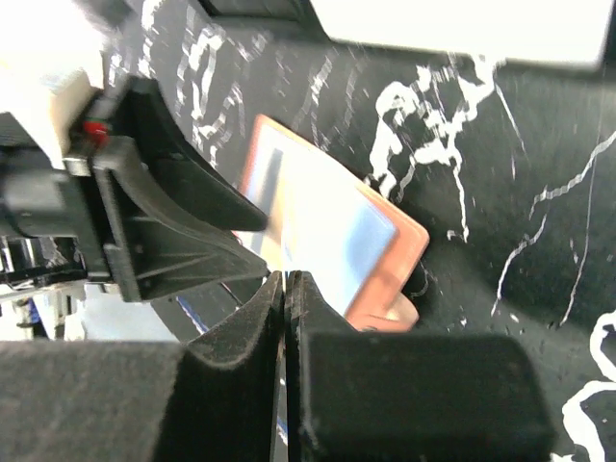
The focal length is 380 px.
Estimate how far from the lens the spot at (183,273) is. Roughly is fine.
The depth of the spot at (183,273) is 9 inches.
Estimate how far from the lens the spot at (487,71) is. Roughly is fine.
The depth of the spot at (487,71) is 7 inches.
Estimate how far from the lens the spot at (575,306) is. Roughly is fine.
The depth of the spot at (575,306) is 6 inches.
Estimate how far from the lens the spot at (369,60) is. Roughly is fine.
The depth of the spot at (369,60) is 8 inches.
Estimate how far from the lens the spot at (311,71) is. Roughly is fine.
The depth of the spot at (311,71) is 10 inches.
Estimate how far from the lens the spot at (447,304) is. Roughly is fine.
The depth of the spot at (447,304) is 8 inches.
